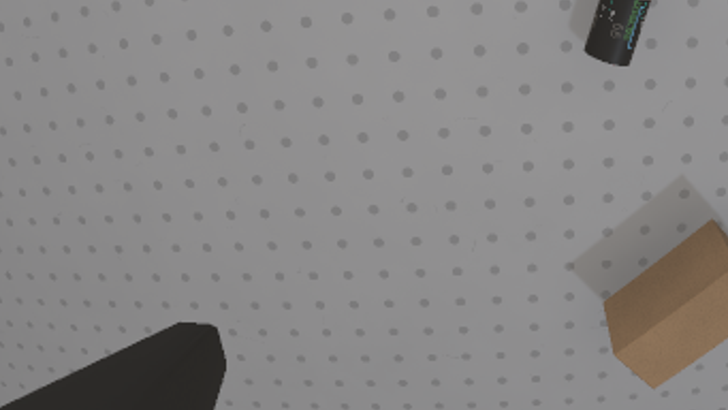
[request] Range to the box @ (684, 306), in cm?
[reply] 36.4 centimetres
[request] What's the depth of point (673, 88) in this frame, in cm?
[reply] 36.2 centimetres
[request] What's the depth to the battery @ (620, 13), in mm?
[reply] 325 millimetres
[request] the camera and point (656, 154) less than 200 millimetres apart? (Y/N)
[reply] N
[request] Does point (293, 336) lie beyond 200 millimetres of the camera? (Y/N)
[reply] Y
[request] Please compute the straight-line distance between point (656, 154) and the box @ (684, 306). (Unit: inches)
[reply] 3.6 inches
